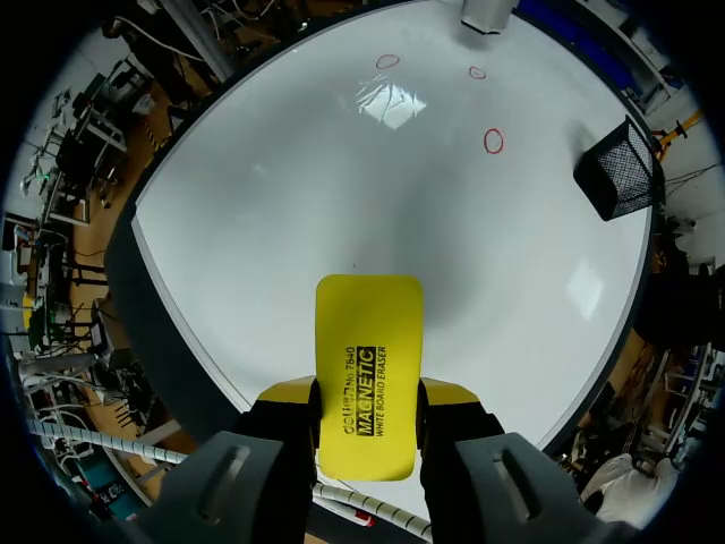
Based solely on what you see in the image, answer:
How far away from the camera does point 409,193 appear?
0.186 meters

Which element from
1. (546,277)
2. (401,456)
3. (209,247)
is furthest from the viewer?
(209,247)

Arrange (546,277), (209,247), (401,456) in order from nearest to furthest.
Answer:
(401,456) → (546,277) → (209,247)

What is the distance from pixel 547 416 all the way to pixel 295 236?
11.89 inches

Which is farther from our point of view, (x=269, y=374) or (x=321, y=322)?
(x=269, y=374)

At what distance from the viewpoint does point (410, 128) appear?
19.1 centimetres

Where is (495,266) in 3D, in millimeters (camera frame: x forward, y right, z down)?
(177, 105, -8)

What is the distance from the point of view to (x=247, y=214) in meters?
0.193

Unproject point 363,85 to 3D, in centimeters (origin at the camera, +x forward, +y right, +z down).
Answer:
(19.8, -0.6, -20.8)

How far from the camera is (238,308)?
0.187 m

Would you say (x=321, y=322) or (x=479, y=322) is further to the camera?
(x=479, y=322)

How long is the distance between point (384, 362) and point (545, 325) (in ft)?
0.566

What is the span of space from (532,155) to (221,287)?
33.5 cm

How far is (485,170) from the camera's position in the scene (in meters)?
0.184

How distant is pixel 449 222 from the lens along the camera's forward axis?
18.2cm

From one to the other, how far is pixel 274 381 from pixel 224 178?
0.203 m

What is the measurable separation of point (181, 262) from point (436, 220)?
253 mm

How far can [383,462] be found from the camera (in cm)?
8.4

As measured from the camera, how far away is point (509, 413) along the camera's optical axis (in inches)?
6.51

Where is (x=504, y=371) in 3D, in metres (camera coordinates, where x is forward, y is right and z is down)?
(0.170, 0.117, 0.081)

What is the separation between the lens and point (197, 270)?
0.633ft

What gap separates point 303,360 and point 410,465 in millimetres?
122

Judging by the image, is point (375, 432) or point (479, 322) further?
point (479, 322)
